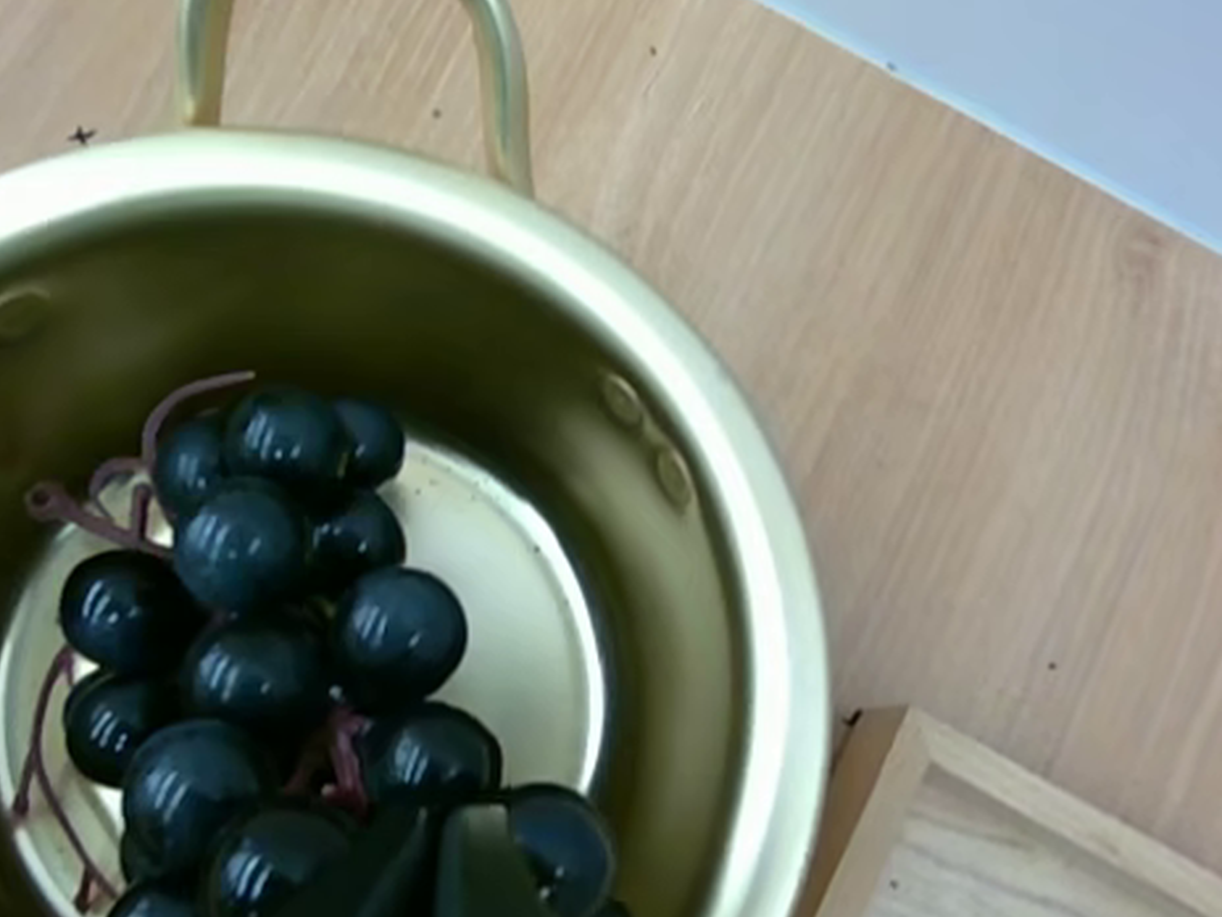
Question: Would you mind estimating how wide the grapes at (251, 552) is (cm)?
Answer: 2.0 centimeters

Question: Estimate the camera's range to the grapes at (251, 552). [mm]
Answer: 153 millimeters

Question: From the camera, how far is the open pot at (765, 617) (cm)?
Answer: 14.9 centimeters

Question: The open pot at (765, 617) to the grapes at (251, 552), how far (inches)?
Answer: 3.0 inches

